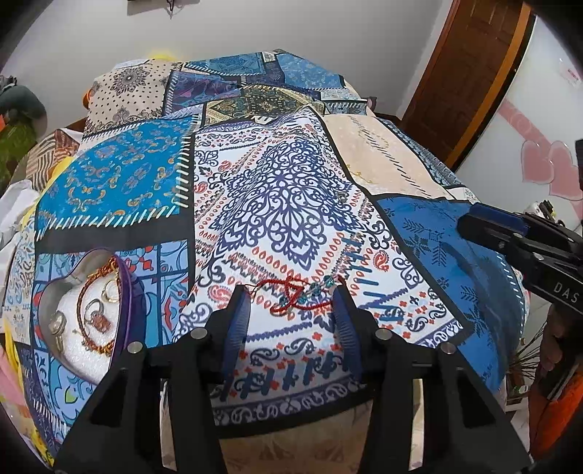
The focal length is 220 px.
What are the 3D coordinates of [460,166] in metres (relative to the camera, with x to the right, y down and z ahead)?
(0.949, -0.389, 0.962)

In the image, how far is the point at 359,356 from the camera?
0.065m

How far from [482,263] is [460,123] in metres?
1.800

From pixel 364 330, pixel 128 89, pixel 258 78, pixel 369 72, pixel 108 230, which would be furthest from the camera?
pixel 369 72

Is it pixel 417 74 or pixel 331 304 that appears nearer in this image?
pixel 331 304

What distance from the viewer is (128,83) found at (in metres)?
0.330

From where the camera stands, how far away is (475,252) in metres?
0.148

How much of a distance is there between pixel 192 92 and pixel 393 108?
2.042m

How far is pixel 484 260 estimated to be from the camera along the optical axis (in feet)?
0.467

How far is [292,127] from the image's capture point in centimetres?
23.2

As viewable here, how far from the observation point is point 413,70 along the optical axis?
4.633 ft

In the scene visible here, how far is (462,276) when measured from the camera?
128 mm

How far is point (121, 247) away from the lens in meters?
0.159

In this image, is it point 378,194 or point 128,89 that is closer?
point 378,194

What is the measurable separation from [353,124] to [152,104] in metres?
0.434

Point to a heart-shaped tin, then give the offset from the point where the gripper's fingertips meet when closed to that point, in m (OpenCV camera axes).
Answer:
(126, 292), offset (-0.108, 0.002, -0.017)

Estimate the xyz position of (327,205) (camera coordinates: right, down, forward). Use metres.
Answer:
(0.026, -0.022, 0.164)

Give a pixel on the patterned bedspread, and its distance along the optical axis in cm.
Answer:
(277, 190), 16.3 cm

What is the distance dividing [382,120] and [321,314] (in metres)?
0.403

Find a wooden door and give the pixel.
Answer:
[470,73]
